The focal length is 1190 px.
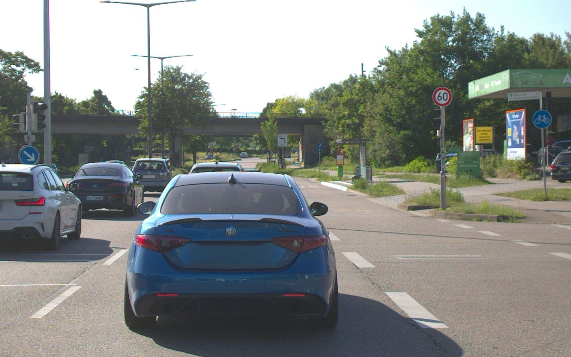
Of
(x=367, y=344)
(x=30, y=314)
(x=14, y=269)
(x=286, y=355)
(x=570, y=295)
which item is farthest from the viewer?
(x=14, y=269)

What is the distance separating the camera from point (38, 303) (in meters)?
12.6

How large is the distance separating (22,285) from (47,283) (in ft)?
1.10

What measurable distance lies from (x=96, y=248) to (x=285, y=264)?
1119cm

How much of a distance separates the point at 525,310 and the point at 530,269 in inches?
181

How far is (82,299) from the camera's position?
13.1m

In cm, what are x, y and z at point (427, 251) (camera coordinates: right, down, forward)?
(236, 121, 1992)

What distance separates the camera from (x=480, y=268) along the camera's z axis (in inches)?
675

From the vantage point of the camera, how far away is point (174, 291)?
9373 millimetres

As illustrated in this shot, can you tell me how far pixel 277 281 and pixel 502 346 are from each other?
2.04 m

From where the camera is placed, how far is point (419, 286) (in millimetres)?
14576

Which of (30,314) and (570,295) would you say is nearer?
(30,314)

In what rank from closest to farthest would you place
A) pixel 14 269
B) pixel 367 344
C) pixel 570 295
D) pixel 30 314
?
pixel 367 344, pixel 30 314, pixel 570 295, pixel 14 269

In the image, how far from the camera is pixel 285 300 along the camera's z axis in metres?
9.38

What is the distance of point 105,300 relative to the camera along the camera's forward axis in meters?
13.0

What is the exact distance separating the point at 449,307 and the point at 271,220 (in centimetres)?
365

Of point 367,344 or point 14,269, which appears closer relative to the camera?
point 367,344

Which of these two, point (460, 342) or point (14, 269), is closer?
point (460, 342)

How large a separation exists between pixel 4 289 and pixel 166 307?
524cm

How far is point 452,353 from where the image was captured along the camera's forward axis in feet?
31.6

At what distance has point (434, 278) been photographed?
15400mm

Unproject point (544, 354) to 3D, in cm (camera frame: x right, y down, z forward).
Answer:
(207, 140, 956)

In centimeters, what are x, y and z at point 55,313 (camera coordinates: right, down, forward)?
(-228, 133, 1181)
